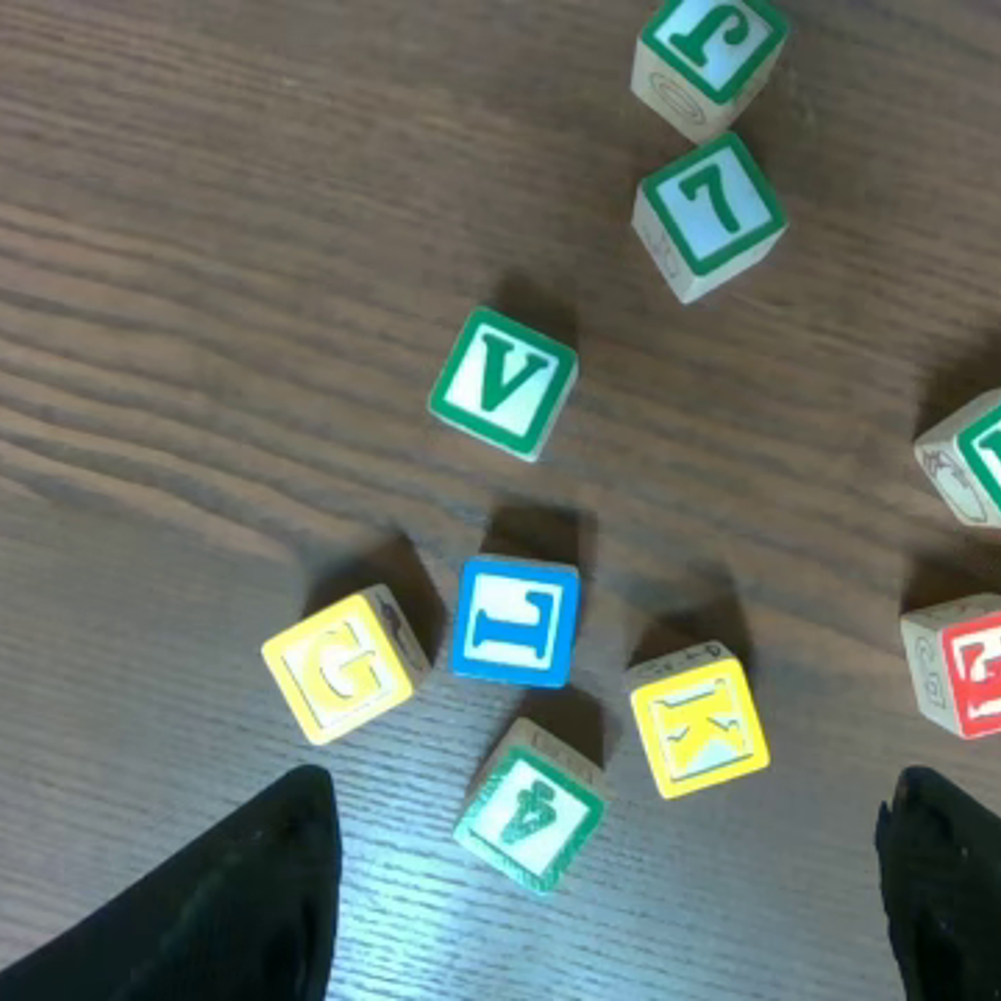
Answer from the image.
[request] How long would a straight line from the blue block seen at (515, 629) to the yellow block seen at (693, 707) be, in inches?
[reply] 2.0
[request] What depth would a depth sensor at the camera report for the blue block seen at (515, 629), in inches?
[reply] 9.1
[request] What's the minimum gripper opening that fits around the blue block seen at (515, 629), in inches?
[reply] 1.2
